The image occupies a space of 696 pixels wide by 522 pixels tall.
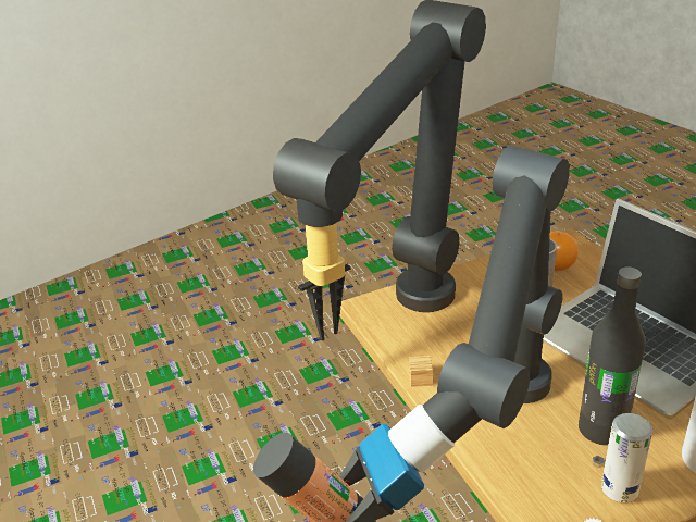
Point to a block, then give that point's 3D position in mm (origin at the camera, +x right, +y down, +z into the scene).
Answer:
(420, 371), at (122, 187, 1384)

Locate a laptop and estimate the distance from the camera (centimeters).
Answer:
(656, 305), 150.2 centimeters

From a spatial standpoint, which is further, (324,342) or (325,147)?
(324,342)

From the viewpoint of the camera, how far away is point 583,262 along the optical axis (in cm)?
168.7

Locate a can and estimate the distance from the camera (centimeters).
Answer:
[626,457], 112.6 centimeters

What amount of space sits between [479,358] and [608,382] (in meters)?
0.361

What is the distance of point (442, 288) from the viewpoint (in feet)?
5.172

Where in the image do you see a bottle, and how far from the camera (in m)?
(613, 362), 1.182 m

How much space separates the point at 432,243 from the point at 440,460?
1.140 meters

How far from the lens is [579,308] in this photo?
1.541 m

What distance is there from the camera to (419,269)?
1.546m

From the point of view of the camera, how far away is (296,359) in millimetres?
2855

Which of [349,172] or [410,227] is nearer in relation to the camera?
[349,172]

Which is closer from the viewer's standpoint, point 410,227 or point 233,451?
point 410,227

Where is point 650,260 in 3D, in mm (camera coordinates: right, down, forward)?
(551, -1, 1488)

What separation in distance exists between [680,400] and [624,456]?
26.1cm

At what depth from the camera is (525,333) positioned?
4.253 feet

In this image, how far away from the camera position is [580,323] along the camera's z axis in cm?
150.5

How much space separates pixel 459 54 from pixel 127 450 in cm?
174.1

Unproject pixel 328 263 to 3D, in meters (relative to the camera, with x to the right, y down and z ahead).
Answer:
(-0.029, 0.004, 1.260)

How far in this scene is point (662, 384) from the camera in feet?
4.470
